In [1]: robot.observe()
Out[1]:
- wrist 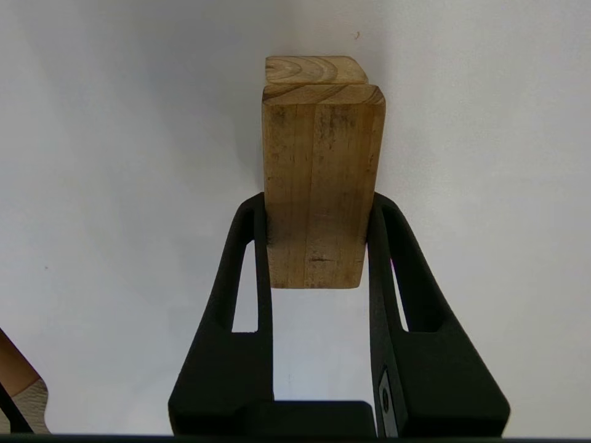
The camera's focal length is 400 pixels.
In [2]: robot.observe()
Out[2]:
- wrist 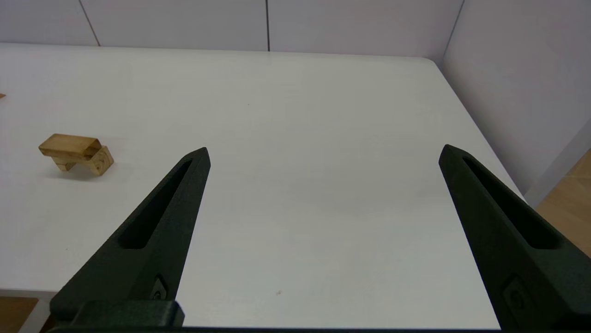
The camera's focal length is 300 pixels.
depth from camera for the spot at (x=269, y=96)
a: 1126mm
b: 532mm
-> b
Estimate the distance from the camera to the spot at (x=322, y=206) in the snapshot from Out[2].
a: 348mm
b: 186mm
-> a
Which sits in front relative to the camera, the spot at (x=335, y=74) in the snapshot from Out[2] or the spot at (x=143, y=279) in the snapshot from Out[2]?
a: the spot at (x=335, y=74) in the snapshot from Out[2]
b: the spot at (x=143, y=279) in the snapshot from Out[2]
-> b
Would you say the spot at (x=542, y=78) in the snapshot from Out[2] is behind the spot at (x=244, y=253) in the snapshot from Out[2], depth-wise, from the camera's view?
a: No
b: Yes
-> b
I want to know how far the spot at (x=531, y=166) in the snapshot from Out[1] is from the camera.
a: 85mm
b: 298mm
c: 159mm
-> c
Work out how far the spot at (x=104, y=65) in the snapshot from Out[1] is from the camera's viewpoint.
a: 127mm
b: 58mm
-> a
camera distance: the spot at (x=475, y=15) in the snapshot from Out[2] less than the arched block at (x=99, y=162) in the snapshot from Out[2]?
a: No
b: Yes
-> a
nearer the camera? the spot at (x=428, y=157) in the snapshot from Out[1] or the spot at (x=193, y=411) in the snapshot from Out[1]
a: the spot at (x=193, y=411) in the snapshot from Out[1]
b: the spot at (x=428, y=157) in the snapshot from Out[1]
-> a
